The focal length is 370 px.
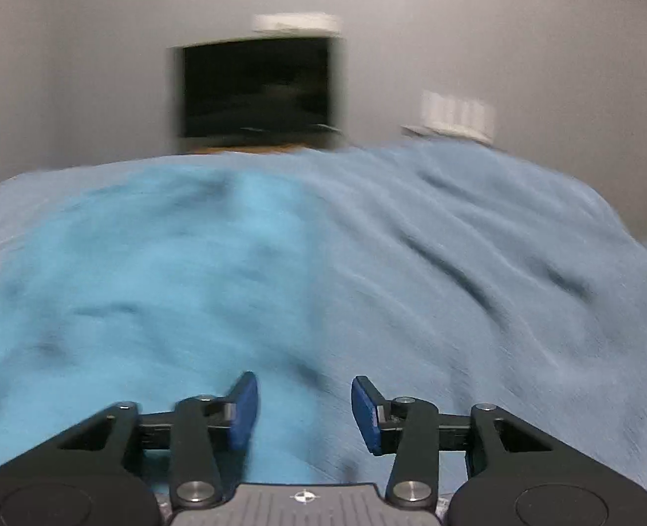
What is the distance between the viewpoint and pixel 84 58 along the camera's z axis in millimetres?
1559

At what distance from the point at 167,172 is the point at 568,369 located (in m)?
0.41

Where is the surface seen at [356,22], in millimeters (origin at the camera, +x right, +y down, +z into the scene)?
(162, -1106, 1415)

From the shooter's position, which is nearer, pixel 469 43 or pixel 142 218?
pixel 142 218

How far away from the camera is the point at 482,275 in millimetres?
376

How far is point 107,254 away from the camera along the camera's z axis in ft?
0.70

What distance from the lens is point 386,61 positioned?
147.9 cm

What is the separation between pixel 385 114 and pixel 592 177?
1149mm

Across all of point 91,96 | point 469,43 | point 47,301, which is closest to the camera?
point 47,301

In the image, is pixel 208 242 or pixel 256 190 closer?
pixel 208 242

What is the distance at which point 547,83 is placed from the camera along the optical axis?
4.536 feet

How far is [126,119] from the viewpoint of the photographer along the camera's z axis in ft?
5.61

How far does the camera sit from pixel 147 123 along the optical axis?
171.7 cm

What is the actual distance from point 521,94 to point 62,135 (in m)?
2.57

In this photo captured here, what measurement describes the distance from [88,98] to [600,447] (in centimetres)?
243.4

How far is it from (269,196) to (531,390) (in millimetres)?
271

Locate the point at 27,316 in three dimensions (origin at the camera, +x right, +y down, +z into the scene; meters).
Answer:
(-0.177, 0.028, 0.166)

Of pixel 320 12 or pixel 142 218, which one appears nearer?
pixel 142 218

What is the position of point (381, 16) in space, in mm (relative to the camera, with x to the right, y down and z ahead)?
(274, -1130, 1390)

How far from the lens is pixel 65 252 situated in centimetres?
21.5

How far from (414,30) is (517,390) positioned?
165.0 cm

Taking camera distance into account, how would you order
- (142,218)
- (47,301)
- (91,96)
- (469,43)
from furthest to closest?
(91,96)
(469,43)
(142,218)
(47,301)

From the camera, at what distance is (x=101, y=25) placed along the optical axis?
1.48 metres
